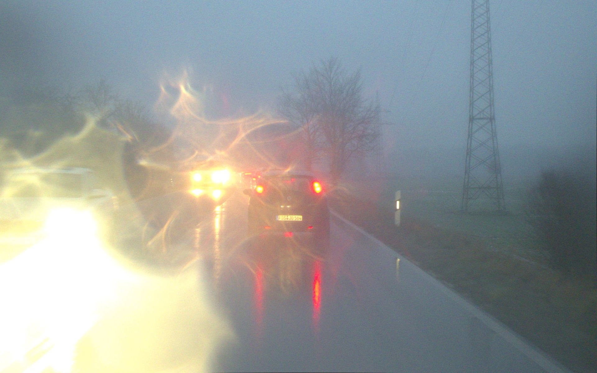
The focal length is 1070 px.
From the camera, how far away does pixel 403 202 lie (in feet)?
81.3

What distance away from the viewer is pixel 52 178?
55.0ft

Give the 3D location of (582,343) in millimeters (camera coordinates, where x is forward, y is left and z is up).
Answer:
(9354, -2514, -1405)

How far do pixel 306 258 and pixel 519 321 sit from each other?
984 cm

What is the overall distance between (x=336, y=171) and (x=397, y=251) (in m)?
4.78

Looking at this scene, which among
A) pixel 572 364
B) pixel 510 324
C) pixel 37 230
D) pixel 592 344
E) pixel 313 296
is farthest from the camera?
pixel 313 296

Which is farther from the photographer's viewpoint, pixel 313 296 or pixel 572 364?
pixel 313 296

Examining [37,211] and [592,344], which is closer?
[592,344]

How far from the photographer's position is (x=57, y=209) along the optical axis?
1677 cm

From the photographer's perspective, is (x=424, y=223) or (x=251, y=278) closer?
(x=251, y=278)

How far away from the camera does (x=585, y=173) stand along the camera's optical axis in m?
20.1

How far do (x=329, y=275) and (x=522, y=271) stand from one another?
206 inches

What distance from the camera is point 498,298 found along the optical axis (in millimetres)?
12499

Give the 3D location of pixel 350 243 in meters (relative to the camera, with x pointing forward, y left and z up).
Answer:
(20.43, -1.04, -1.15)

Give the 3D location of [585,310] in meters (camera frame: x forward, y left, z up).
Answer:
(11.36, -3.09, -1.36)

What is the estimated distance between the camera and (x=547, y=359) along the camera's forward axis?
8.70 meters

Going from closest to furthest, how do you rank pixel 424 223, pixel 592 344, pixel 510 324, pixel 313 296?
pixel 592 344 < pixel 510 324 < pixel 313 296 < pixel 424 223

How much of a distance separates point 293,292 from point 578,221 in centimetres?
562

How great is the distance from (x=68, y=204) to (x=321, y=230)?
18.0 feet

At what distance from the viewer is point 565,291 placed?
496 inches

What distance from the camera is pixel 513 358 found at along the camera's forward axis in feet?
29.2

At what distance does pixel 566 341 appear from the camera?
31.5ft

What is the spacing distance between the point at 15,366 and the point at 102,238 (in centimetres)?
891
